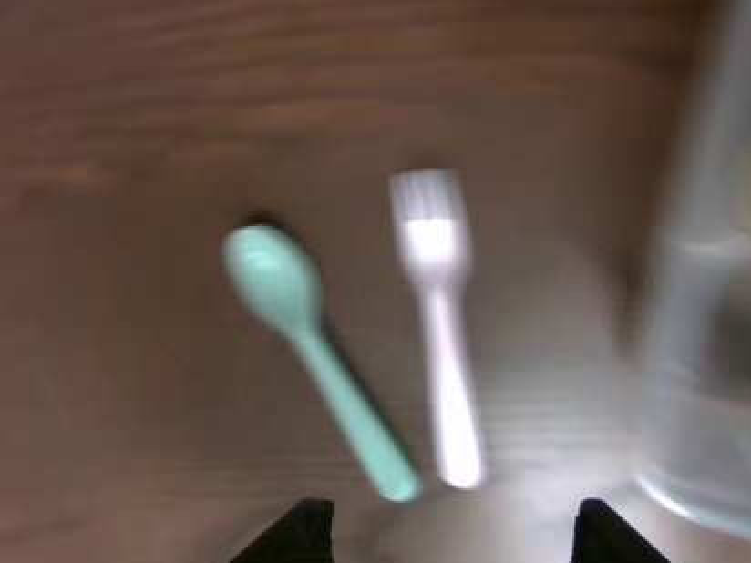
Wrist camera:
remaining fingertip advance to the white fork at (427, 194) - 203 mm.
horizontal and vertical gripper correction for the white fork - Left 6 mm / up 4 mm.
